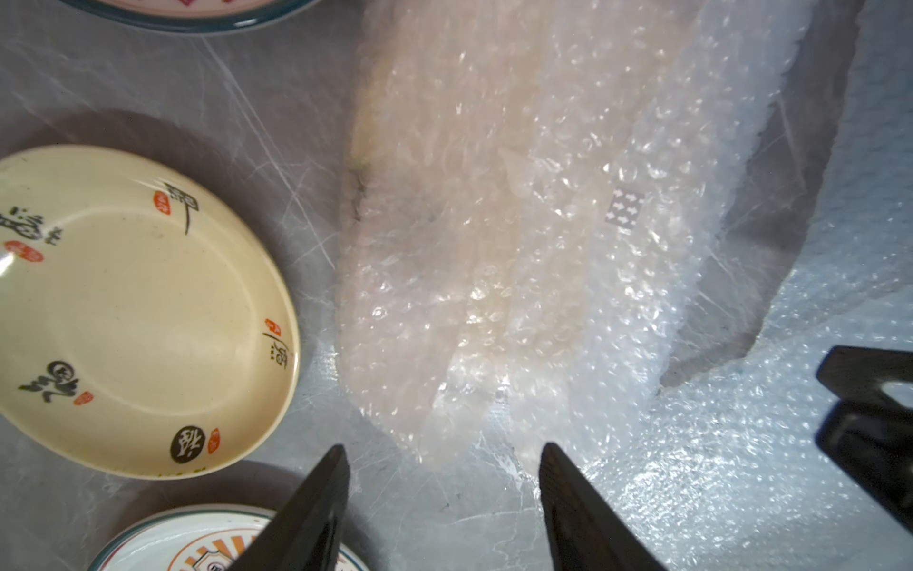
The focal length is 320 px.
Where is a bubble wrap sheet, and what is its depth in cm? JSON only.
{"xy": [556, 129], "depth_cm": 14.5}
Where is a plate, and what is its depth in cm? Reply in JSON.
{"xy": [150, 353], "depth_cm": 16.2}
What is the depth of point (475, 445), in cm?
19.2
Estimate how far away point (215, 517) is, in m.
0.178
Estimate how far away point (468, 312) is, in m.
0.168
